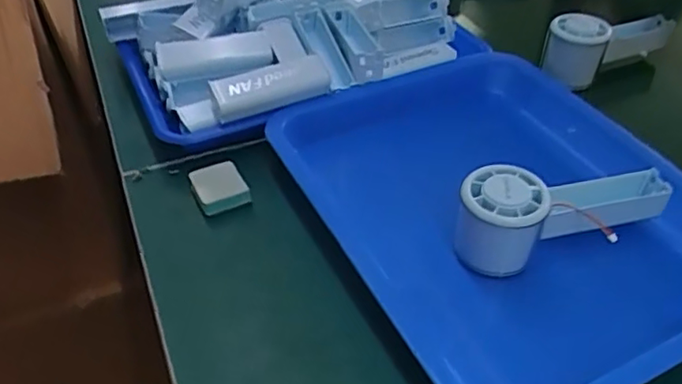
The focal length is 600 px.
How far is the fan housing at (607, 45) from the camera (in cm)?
62.2
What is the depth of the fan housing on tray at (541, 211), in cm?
42.7
